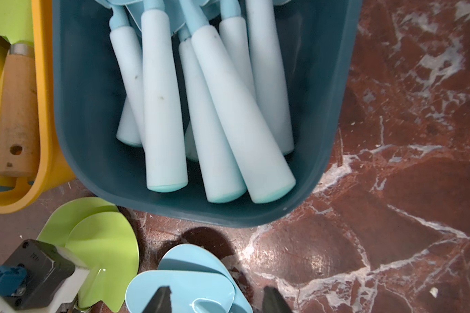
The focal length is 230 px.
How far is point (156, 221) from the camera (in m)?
0.22
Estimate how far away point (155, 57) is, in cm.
14.1
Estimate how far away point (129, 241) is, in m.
0.23
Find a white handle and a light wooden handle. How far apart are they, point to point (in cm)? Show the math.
White handle: at (262, 30), depth ~ 14.7 cm
Light wooden handle: at (18, 141), depth ~ 15.8 cm
Offset in the image plane ~ 17.8 cm
Depth offset = 15.8 - 14.7 = 1.1 cm
Straight-line distance = sqrt(offset in the image plane**2 + depth offset**2) = sqrt(17.8**2 + 1.1**2) = 17.8 cm
